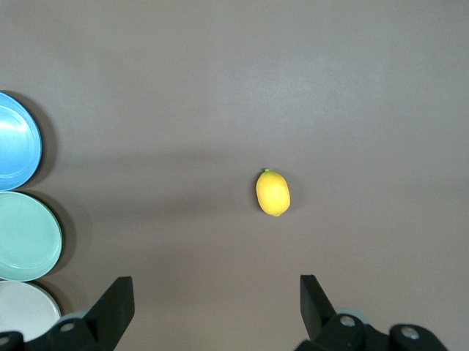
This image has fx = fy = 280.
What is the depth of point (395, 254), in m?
0.599
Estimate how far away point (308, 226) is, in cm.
59.3
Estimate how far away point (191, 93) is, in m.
0.548
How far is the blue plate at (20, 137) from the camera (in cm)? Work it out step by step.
True size ≈ 15.9 cm
Edges: (20, 104), (20, 185)
Apparent size = 185 − 104 = 81 px
Distance = focal length × true size / apparent size = 280 × 15.9 / 81 = 55.0 cm
